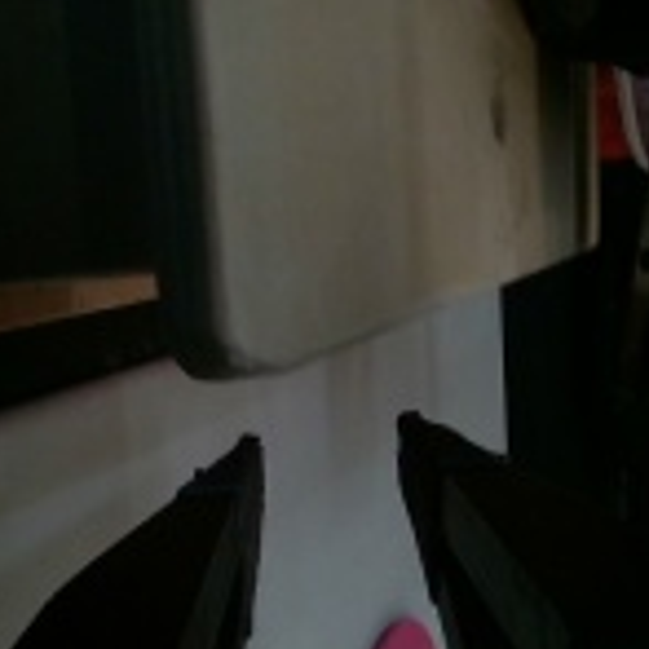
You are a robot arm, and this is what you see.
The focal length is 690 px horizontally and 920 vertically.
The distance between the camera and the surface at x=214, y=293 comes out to 7 cm.
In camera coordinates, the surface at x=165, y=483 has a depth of 20 cm.
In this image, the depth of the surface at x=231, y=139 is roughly 7 cm.
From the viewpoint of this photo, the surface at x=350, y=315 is 9 cm away.
